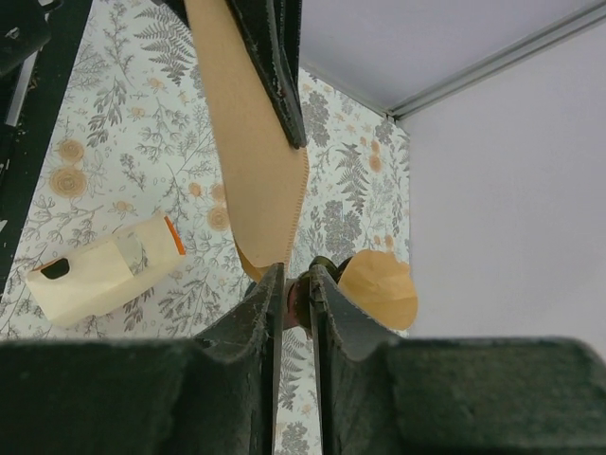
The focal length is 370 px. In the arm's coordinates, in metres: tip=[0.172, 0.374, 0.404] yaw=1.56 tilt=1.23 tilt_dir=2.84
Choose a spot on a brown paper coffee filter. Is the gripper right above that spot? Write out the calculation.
Brown paper coffee filter: pixel (375, 282)
Where the gripper would land: (110, 304)
Gap right in the picture ≈ 0.266 m
Gap up in the picture ≈ 0.027 m
Picture right, in the arm's axes = (cos(yaw), sin(yaw)) = (cos(1.56), sin(1.56)) = (0.011, 1.000)
Picture up, in the arm's axes = (-sin(yaw), cos(yaw)) = (-1.000, 0.011)
Move = gap right × picture right + gap up × picture up = 0.266 × (0.011, 1.000) + 0.027 × (-1.000, 0.011) = (-0.024, 0.266) m
New position = tip + move = (0.172, 0.374) + (-0.024, 0.266) = (0.148, 0.640) m
Distance to move = √((-0.024)² + 0.266²) = 0.267 m
Lined up (within 0.02 m)? 0.267 ≥ 0.02, so no
